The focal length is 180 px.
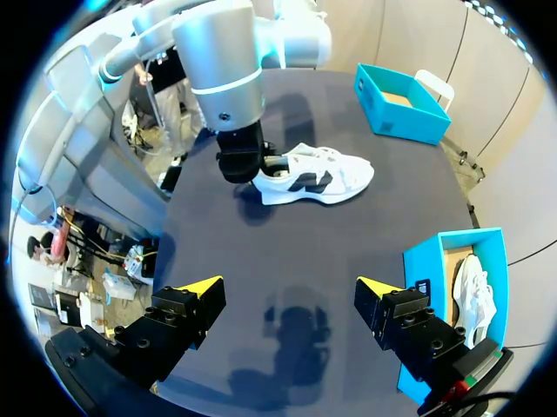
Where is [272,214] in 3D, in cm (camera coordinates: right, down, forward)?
(-4.3, 0.1, 43.9)

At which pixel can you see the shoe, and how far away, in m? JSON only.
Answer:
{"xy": [315, 178], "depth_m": 0.380}

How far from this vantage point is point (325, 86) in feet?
2.288

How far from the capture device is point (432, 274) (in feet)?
0.825

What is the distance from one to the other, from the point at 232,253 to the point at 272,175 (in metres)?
0.201

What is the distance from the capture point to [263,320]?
33.8cm

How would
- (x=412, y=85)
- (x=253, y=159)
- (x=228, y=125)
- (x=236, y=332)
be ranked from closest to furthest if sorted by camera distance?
(x=228, y=125) < (x=253, y=159) < (x=236, y=332) < (x=412, y=85)

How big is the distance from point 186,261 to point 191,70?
0.411 metres

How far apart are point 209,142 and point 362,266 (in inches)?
23.88

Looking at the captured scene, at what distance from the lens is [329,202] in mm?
431

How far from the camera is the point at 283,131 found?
56.0 centimetres

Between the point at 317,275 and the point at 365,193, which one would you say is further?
the point at 365,193

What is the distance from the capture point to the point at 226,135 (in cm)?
26.0

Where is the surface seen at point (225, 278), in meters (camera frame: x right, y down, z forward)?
(-0.147, 0.147, 0.378)

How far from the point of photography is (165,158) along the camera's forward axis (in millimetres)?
1644

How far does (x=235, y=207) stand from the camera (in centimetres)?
45.2

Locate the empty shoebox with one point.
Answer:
(402, 103)

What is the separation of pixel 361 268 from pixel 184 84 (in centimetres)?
165.1

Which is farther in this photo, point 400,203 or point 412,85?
point 412,85
